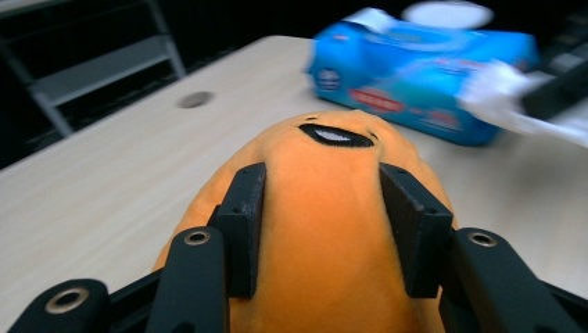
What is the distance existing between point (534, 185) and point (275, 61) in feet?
1.249

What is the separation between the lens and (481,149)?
0.263m

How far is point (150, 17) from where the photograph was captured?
171.7 centimetres

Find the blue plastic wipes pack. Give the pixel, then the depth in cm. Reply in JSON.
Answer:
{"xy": [422, 77], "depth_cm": 26.4}

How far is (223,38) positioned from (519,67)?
1546 millimetres

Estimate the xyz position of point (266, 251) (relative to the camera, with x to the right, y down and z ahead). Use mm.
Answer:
(-7, 23, 81)

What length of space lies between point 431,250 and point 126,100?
7.181ft

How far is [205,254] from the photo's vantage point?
0.062 meters

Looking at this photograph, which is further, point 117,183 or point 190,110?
point 190,110

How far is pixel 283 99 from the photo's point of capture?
386 millimetres

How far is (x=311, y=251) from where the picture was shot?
8.0 cm

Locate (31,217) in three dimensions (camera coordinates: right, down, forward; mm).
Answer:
(-251, 48, 285)

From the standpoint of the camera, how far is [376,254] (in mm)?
81

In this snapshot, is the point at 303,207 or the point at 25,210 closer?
the point at 303,207

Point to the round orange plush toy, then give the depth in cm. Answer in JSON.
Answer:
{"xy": [326, 229], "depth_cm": 8.2}

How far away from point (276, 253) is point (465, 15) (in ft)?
1.216

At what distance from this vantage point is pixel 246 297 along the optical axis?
0.075 m

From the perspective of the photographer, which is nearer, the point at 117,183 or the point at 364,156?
the point at 364,156

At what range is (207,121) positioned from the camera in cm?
37.3
